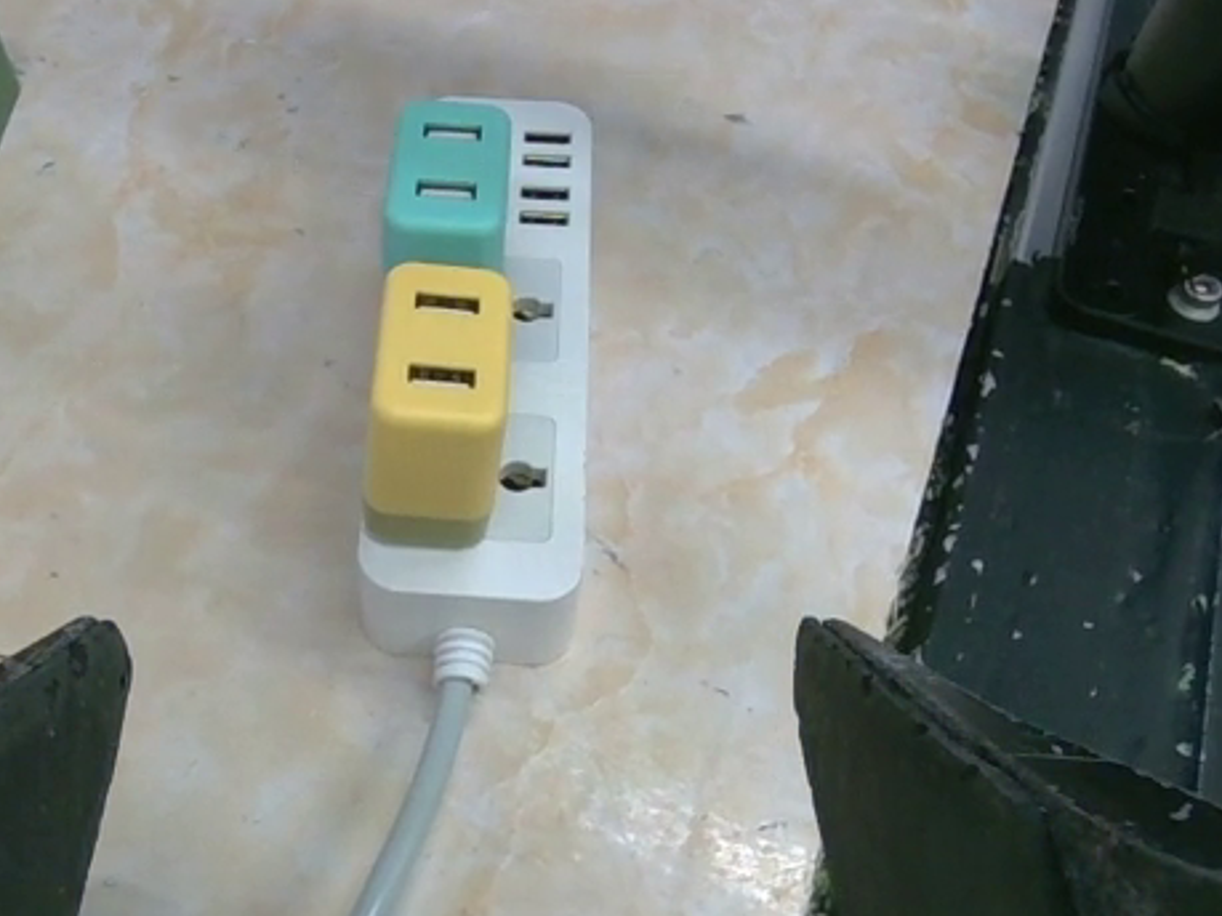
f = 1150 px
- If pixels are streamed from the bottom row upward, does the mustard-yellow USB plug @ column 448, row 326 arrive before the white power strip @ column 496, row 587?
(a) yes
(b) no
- b
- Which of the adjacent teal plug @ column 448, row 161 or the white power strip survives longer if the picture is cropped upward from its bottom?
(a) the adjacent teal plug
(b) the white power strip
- a
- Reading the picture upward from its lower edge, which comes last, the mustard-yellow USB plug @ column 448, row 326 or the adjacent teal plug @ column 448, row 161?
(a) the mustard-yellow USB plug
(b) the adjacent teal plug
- b
